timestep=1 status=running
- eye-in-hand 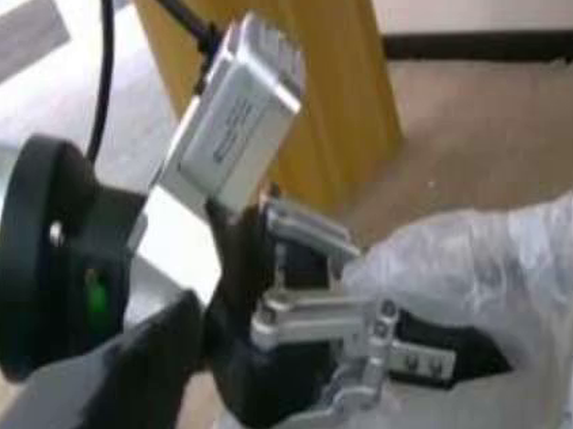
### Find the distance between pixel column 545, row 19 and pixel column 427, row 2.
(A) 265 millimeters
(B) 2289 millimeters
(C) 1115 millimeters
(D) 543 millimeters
A

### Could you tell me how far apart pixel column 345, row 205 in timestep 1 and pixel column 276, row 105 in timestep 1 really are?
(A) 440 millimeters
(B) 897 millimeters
B

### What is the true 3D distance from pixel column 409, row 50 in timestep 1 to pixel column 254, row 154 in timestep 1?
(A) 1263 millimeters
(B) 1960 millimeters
A

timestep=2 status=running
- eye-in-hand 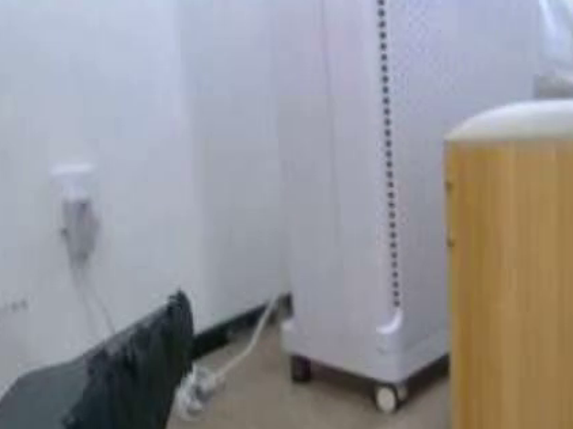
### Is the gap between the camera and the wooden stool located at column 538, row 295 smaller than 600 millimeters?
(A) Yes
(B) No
B

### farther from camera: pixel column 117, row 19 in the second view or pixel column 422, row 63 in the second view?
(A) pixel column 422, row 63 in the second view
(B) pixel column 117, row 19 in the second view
B

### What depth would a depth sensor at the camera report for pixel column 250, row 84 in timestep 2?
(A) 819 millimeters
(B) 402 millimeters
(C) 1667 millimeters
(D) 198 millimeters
C

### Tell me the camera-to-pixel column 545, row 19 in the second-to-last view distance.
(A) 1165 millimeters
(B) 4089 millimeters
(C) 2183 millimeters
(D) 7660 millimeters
A

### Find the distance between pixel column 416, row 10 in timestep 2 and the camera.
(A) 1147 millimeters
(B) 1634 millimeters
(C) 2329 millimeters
A

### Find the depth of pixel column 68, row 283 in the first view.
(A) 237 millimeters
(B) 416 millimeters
A

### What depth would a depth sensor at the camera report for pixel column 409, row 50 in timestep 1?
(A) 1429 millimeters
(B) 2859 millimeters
A

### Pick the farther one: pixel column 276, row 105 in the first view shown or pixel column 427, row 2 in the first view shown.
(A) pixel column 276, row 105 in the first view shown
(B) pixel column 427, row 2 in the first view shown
B

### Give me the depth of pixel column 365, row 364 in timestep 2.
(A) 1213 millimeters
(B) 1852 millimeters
A

